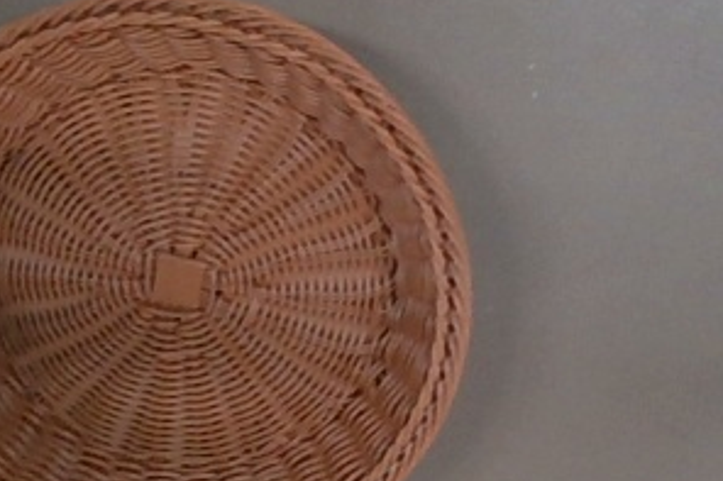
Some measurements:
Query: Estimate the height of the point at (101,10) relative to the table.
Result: 5.4 cm
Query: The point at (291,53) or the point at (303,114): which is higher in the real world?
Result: The point at (291,53)
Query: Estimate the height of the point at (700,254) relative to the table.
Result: 0.0 cm
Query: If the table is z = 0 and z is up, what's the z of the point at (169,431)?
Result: 1.6 cm
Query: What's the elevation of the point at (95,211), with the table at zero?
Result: 1.6 cm
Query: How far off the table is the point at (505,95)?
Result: 0.0 cm
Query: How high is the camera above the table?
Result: 48.9 cm
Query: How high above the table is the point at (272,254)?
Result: 1.7 cm
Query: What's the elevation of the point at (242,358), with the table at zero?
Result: 1.6 cm
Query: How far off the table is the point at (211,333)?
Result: 1.8 cm
